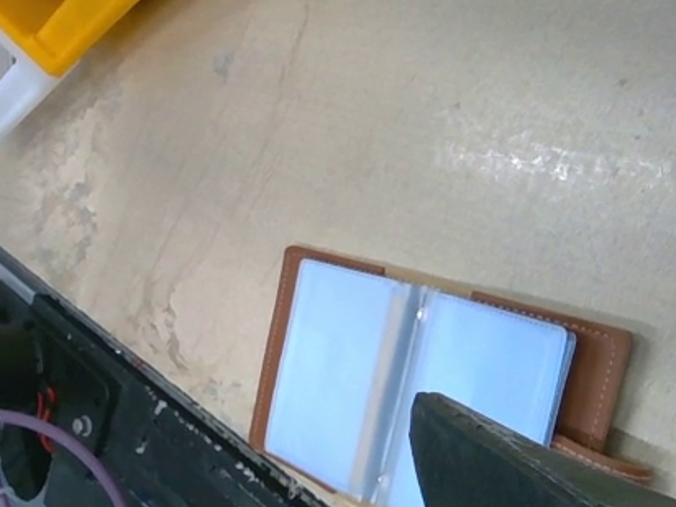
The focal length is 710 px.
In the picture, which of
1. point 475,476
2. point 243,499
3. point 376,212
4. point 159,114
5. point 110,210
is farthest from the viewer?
point 110,210

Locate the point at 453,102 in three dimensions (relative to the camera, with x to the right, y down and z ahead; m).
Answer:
(0.045, -0.061, 0.304)

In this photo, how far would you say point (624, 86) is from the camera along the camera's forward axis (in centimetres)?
26.5

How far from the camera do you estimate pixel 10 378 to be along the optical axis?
438 millimetres

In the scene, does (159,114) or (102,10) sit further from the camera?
(159,114)

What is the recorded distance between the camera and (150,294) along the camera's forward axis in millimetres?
420

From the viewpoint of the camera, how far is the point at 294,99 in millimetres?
358

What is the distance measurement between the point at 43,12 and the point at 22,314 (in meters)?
0.213

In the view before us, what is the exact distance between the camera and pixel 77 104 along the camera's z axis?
19.12 inches

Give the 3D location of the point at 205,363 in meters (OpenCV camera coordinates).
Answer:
(-0.074, 0.061, 0.386)

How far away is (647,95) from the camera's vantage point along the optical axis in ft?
0.853

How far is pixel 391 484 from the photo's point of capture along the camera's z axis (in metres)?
0.297

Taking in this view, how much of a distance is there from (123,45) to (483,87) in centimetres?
26.0

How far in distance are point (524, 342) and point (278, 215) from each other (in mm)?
144

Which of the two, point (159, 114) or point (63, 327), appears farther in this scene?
point (63, 327)

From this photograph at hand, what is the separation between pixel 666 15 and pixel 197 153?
9.25 inches

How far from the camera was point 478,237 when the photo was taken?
293mm

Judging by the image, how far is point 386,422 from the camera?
302mm

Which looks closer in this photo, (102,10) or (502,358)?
(502,358)

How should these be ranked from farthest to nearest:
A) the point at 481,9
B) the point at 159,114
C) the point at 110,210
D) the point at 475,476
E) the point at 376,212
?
the point at 110,210 > the point at 159,114 > the point at 376,212 > the point at 481,9 > the point at 475,476

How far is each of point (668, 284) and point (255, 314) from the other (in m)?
0.187

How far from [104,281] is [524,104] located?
28.6cm

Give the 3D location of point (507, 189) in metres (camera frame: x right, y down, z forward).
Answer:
(0.062, -0.024, 0.287)
